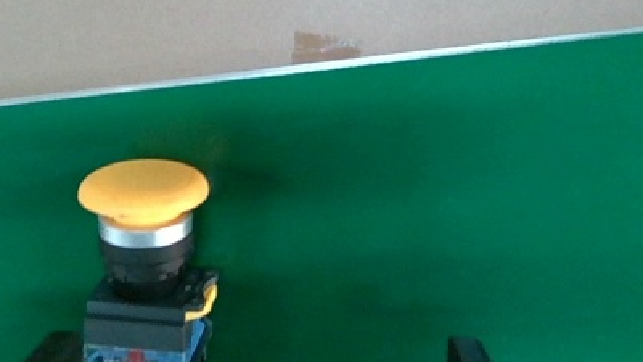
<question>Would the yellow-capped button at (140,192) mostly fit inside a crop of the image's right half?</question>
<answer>No.</answer>
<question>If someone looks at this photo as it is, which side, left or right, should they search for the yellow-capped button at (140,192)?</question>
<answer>Left.</answer>
